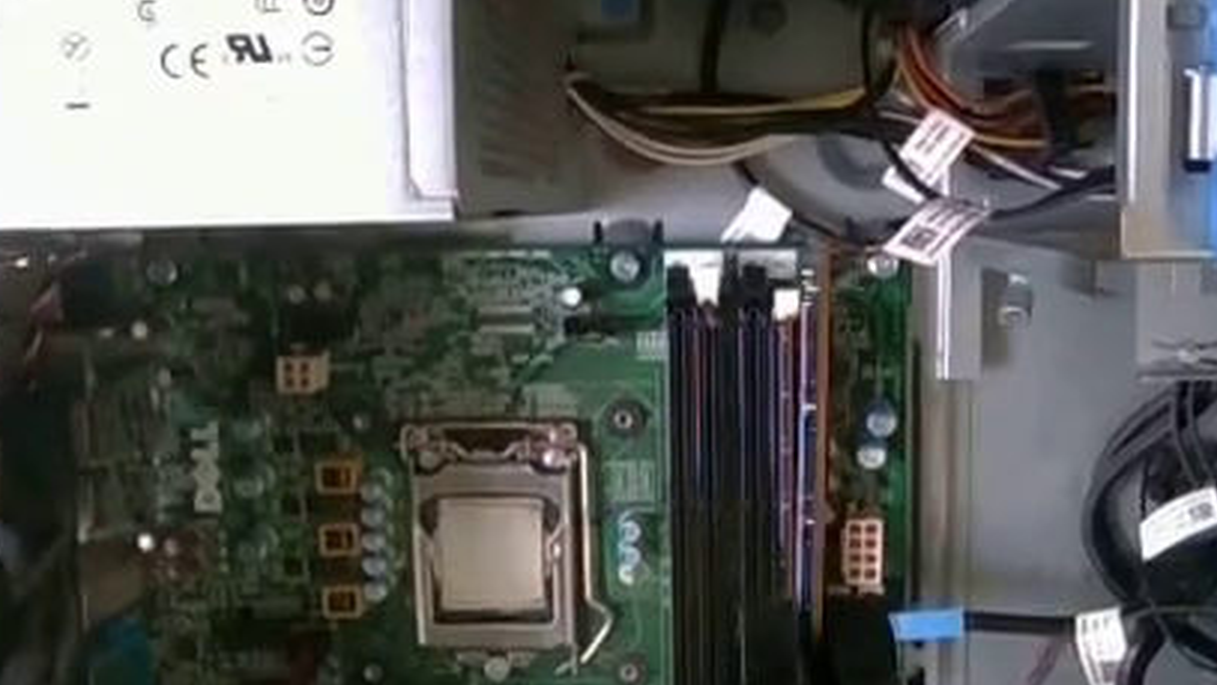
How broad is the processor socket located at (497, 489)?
5.0 centimeters
